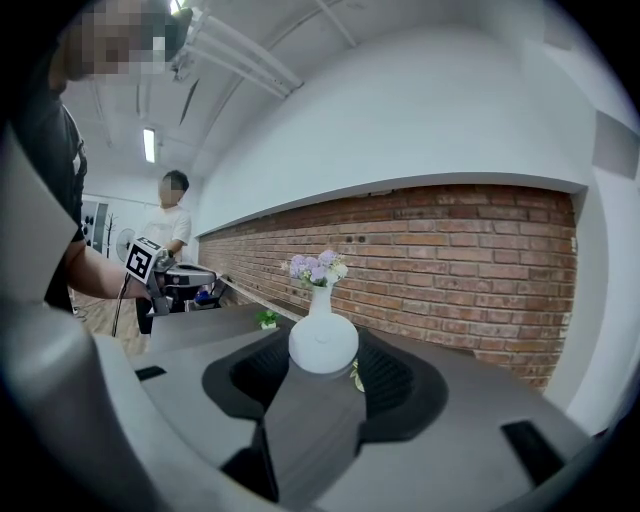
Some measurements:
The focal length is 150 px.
excess range of the point at (240,231) relative to the white vase @ (324,345)	153.1 centimeters
the point at (233,176) camera distance	162.8 centimeters
more distant: the point at (313,333) or the point at (426,331)	the point at (426,331)
lens-to-point at (443,212) distance	52.0 centimeters
